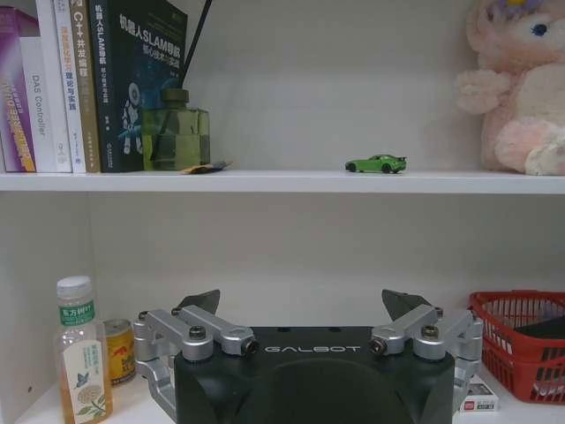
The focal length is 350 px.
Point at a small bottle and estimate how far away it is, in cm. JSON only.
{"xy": [81, 352], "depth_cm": 45.1}
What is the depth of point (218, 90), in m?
0.61
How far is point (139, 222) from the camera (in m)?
0.66
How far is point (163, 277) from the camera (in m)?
0.67
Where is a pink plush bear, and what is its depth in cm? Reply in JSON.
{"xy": [516, 35], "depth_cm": 50.2}
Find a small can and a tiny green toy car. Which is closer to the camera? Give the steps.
Small can: at (118, 329), depth: about 57.0 cm
Tiny green toy car: at (385, 163), depth: about 45.5 cm
Compare the depths: 45.5 < 57.0
Closer to the camera: tiny green toy car
